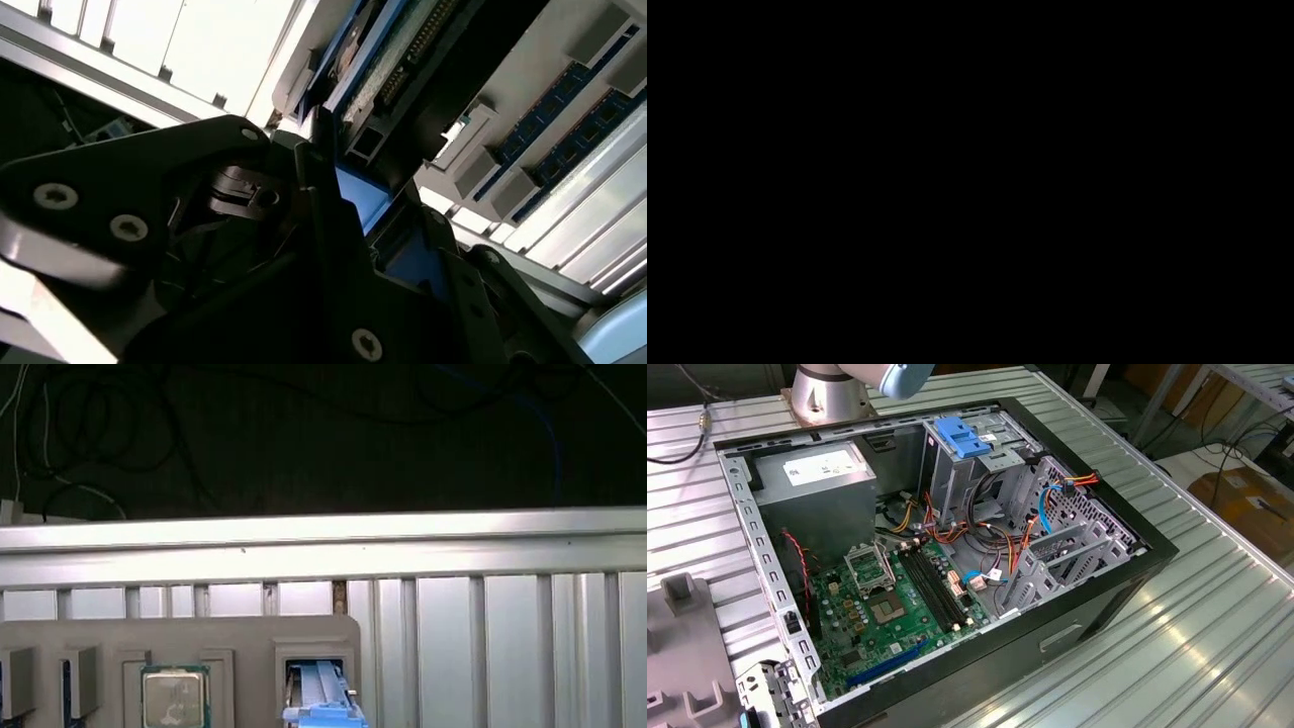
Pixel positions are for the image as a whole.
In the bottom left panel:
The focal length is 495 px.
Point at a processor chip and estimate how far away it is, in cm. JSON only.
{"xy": [172, 701], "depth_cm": 26.6}
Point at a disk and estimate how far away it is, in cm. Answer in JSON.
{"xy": [318, 691], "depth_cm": 19.1}
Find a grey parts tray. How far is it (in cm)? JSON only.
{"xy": [232, 638], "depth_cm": 27.8}
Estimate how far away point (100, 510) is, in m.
1.12
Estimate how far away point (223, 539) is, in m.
0.29
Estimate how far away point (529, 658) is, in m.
0.29
